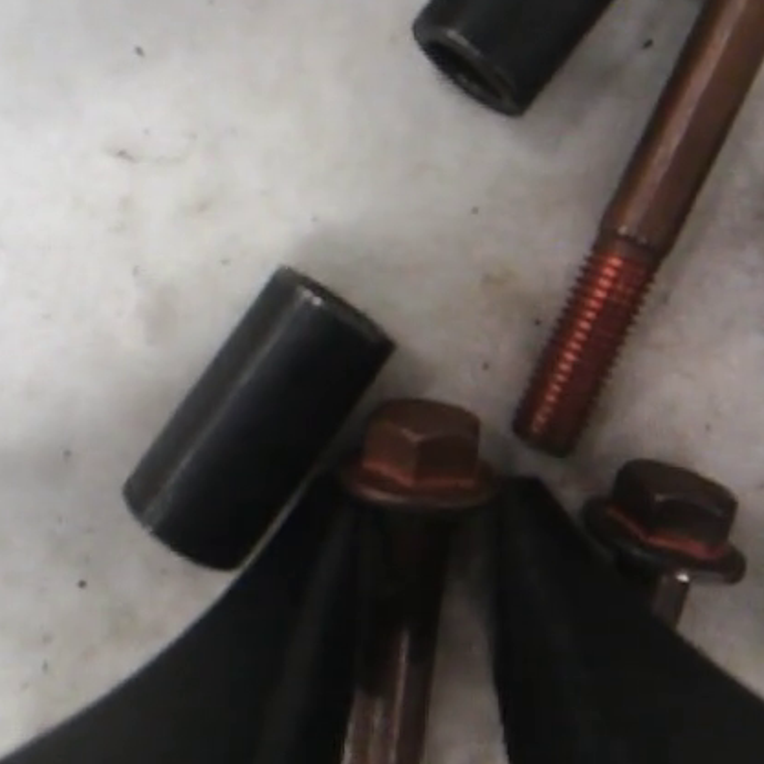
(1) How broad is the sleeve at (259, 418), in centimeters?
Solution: Looks like 1.6 cm.
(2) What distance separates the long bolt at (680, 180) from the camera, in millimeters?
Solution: Estimated at 109 mm.
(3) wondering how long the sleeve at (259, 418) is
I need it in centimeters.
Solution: My estimate is 3.3 cm.
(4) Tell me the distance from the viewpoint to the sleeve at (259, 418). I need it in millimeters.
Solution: Estimated at 100 mm.
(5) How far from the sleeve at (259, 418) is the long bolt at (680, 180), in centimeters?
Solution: About 5.7 cm apart.
